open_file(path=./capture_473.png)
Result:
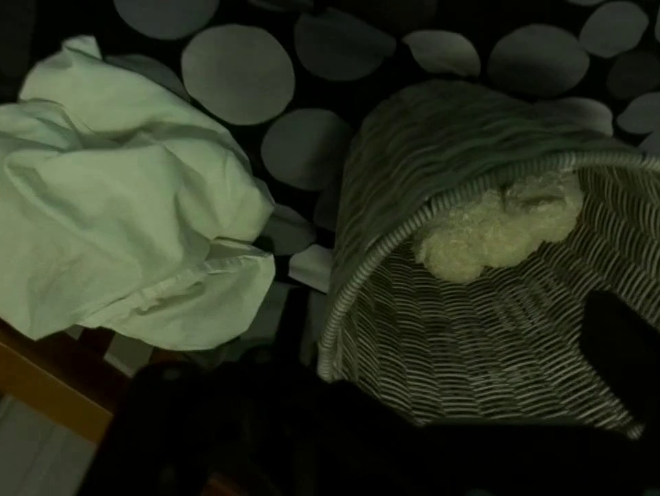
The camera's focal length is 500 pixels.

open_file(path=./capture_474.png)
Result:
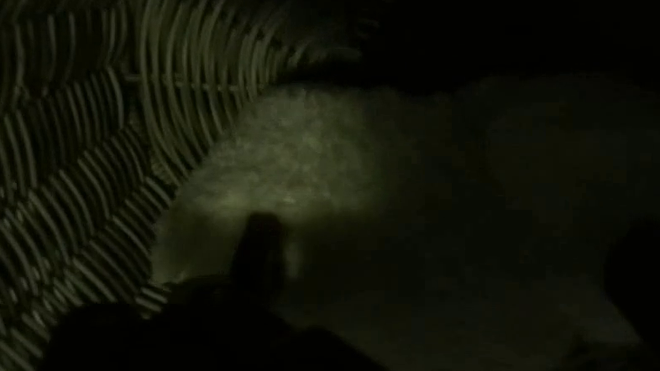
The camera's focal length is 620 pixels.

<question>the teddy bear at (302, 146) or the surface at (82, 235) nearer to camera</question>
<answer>the teddy bear at (302, 146)</answer>
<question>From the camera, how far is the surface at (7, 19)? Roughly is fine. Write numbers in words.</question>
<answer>eighteen centimetres</answer>
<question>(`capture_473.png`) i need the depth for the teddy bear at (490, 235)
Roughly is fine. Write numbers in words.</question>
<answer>forty-seven centimetres</answer>
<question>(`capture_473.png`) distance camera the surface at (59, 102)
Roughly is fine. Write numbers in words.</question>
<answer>forty-six centimetres</answer>
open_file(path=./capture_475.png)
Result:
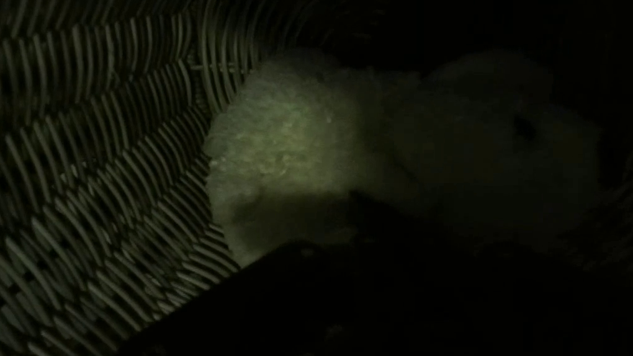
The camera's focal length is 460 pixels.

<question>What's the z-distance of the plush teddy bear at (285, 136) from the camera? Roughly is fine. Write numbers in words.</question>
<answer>fifteen centimetres</answer>
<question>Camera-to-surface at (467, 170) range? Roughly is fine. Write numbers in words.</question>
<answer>fifteen centimetres</answer>
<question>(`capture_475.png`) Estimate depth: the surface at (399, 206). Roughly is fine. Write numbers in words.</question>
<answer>fifteen centimetres</answer>
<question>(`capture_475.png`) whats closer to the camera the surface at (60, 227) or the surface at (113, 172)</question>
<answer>the surface at (60, 227)</answer>
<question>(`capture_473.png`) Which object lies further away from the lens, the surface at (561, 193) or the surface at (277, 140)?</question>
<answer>the surface at (277, 140)</answer>
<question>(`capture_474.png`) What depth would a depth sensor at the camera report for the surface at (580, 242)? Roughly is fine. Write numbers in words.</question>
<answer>fifteen centimetres</answer>
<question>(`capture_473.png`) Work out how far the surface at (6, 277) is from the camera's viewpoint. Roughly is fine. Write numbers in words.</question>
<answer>forty-six centimetres</answer>
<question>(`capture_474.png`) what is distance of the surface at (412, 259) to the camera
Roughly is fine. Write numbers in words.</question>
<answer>fifteen centimetres</answer>
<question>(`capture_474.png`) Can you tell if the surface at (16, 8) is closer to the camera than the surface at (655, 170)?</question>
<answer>no</answer>
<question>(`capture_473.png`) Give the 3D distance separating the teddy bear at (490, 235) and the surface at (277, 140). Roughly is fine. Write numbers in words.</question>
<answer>twenty-three centimetres</answer>
